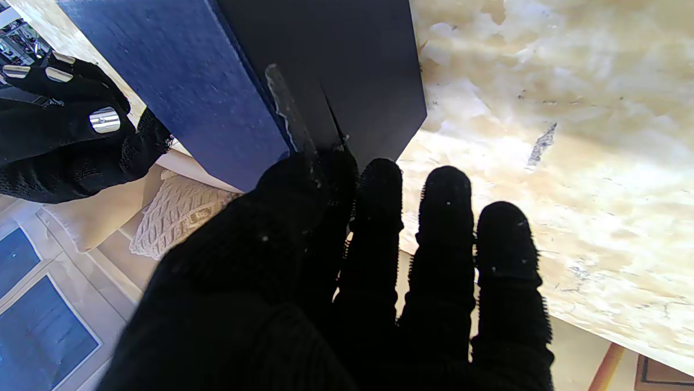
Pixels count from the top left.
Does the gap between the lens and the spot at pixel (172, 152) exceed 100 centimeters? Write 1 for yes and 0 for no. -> 0
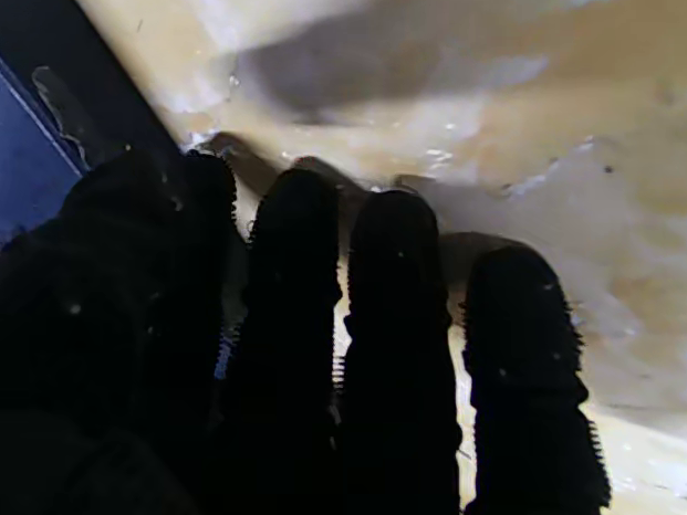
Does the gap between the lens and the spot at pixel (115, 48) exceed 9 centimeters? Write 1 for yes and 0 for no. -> 1
